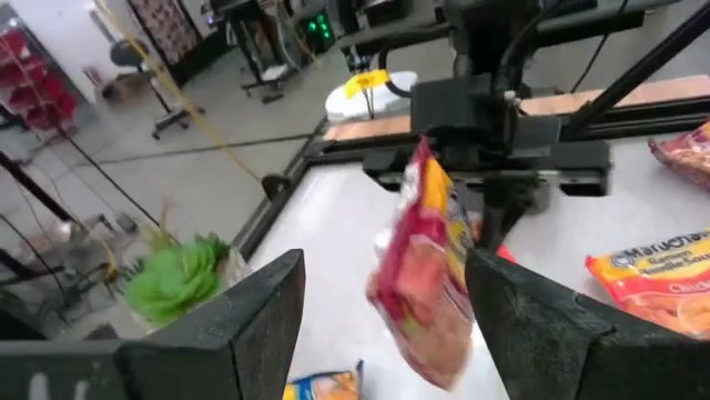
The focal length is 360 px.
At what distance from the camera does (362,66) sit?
110.8 centimetres

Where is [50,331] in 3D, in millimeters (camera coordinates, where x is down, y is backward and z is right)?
(712, -1978, -1712)

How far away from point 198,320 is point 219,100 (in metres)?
5.022

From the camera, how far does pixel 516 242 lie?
1.523 feet

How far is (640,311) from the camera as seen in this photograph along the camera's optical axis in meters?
0.322

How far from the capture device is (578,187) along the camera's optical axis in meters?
0.246

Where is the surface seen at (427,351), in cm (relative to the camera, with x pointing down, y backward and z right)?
(8.1, -19.5, 3.8)

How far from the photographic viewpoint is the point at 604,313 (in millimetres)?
64

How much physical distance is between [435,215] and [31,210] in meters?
3.908

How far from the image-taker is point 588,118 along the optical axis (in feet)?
1.828

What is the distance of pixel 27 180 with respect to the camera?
2.392m

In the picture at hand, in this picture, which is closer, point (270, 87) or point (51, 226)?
point (51, 226)

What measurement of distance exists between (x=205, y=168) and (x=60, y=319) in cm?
149.0

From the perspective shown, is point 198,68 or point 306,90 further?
point 198,68

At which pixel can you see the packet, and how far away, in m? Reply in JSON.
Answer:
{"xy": [427, 277], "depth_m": 0.181}

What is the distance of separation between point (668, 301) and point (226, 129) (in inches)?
150.70

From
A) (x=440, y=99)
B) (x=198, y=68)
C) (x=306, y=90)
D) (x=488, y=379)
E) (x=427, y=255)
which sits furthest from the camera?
(x=198, y=68)

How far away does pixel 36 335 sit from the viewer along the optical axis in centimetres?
188.7
